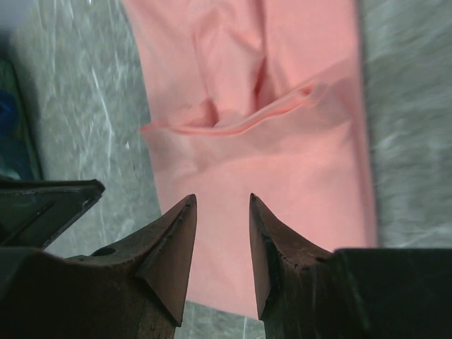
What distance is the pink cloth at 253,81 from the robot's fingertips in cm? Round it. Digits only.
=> 11
